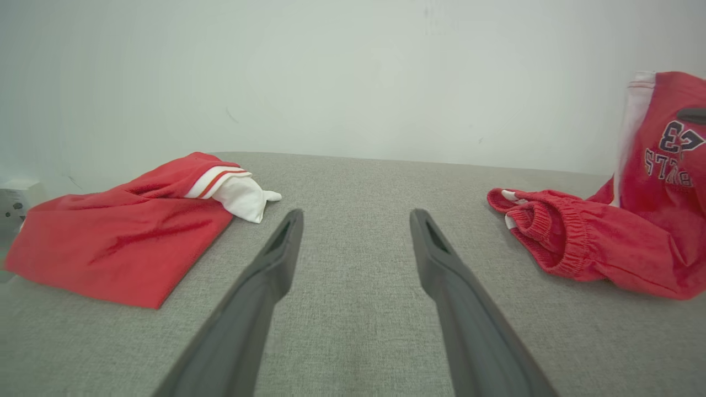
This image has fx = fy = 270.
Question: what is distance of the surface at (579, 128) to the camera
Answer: 60.5 cm.

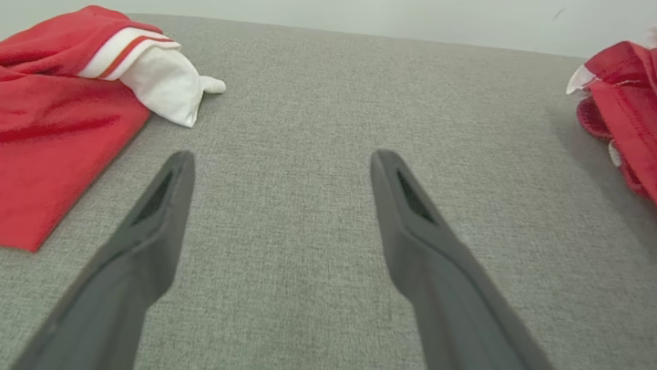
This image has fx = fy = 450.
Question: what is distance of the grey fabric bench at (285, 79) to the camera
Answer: 31.9 cm.

